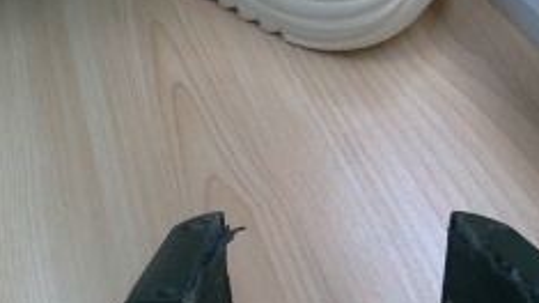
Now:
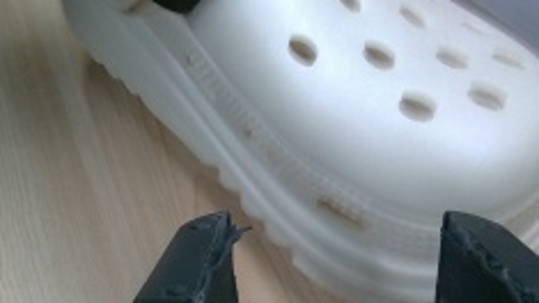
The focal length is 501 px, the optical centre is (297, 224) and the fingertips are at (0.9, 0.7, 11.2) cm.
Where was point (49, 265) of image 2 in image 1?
[47, 256]
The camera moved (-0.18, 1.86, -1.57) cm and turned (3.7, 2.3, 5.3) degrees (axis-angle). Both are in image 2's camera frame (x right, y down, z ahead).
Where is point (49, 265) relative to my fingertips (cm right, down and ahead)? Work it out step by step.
Same point in image 1: (47, 256)
Lens distortion: small
Corrected for the turn = (47, 256) rotated by (-3.7, -2.3, -5.3) degrees = (25, 314)
Disparity in y = 314 − 265 = 49 px
Pixels from centre = 314 − 224 = 90 px
Depth = (focal length × move down − pixels from centre × move ahead) / disparity = (501 × 1.86 − 90 × (-1.57)) / 49 = (931.86 − (-141.3)) / 49 = 1073.16 / 49 = 21.9 cm
Right of the camera = (x − centre x) × depth / focal length = (49 − 297) × 21.9 / 501 = -10.8 cm
Down from the camera = (y − centre y) × depth / focal length = (265 − 224) × 21.9 / 501 = 1.8 cm
Offset = (right, down, depth) − fingertips = (-10.8, 1.8, 21.9) − (0.9, 0.7, 11.2) = (-11.7, 1.1, 10.7) cm
Between the fingers? no
